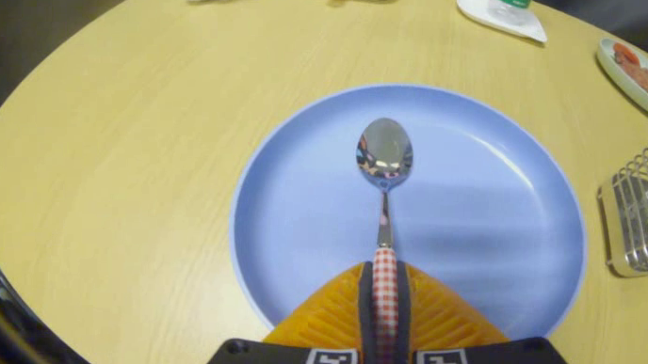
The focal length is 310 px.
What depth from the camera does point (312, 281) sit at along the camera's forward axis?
160 mm

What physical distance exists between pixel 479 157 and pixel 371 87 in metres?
0.098

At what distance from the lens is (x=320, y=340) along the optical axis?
0.288ft

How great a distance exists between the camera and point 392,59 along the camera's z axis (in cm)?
28.8

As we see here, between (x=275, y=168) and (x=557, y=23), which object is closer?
(x=275, y=168)

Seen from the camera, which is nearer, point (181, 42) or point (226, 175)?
point (226, 175)

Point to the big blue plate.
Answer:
(477, 200)

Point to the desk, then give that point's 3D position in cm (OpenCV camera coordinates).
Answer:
[139, 106], at (-18.5, -7.5, 25.6)

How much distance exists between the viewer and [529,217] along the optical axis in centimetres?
16.8

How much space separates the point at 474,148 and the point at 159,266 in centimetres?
23.9

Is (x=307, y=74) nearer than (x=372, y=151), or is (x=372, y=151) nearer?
(x=372, y=151)

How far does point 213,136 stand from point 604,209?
33.0 centimetres

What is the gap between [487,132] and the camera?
0.203 meters

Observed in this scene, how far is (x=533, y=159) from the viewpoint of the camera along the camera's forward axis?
0.181m

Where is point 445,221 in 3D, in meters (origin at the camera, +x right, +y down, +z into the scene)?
(0.072, 0.029, 0.177)

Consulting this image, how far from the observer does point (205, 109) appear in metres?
0.251

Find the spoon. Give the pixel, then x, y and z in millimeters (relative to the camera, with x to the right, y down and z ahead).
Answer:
(385, 158), at (39, -17, 195)

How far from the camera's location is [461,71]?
0.920 feet

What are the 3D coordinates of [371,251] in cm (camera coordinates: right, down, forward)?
(2.5, 4.5, 16.8)

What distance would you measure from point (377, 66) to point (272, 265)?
231 millimetres
